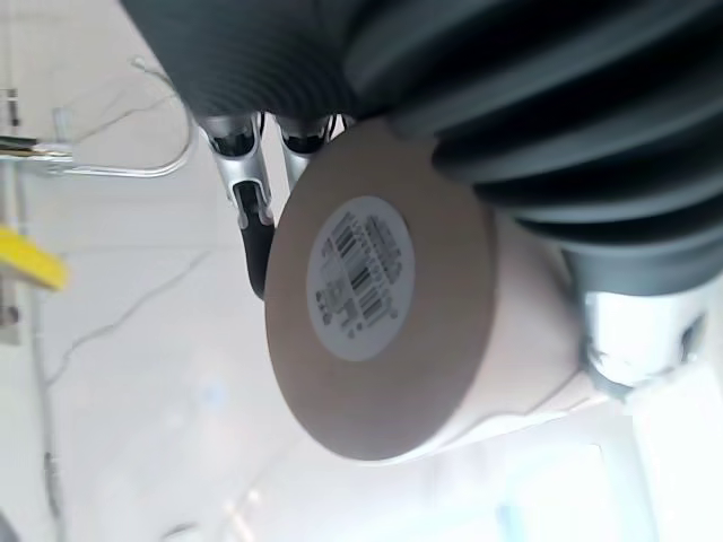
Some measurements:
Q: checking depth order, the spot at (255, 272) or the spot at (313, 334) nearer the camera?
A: the spot at (313, 334)
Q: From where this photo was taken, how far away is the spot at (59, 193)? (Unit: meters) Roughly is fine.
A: about 0.65 m
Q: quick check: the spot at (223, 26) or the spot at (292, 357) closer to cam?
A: the spot at (223, 26)
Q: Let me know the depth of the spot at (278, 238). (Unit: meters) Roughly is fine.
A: about 0.11 m
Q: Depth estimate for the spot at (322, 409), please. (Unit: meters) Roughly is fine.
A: about 0.09 m
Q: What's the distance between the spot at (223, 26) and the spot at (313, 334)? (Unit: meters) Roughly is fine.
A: about 0.07 m
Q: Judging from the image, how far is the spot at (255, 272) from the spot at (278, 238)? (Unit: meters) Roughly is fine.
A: about 0.03 m
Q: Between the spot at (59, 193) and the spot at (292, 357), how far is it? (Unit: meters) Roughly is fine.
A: about 0.80 m
